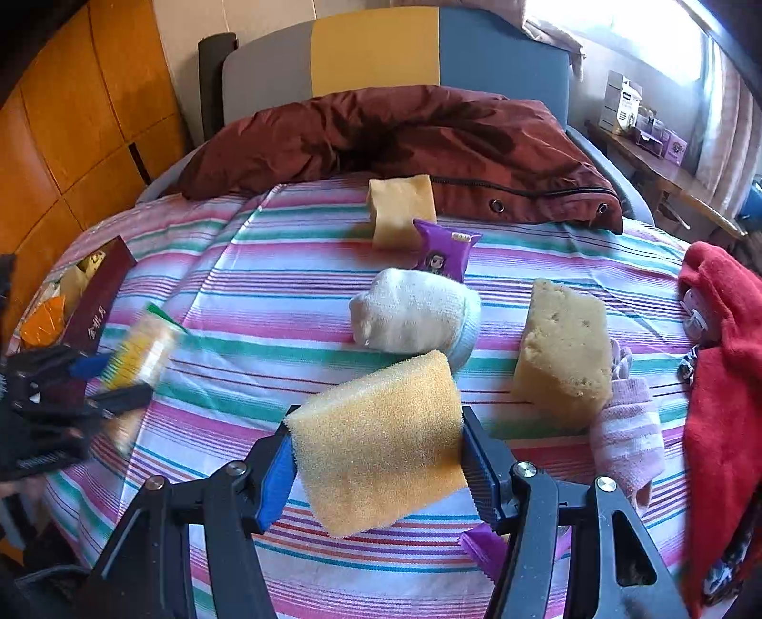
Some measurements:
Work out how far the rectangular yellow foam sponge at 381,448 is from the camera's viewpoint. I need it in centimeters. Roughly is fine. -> approx. 10 centimeters
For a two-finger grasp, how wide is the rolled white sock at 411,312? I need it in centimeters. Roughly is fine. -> approx. 5 centimeters
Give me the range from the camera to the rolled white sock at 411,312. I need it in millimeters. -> approx. 163 millimeters
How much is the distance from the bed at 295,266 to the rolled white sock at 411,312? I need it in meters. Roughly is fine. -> approx. 0.13 meters
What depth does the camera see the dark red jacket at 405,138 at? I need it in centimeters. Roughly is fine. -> approx. 27 centimeters
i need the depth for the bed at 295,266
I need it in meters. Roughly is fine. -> approx. 0.24 meters
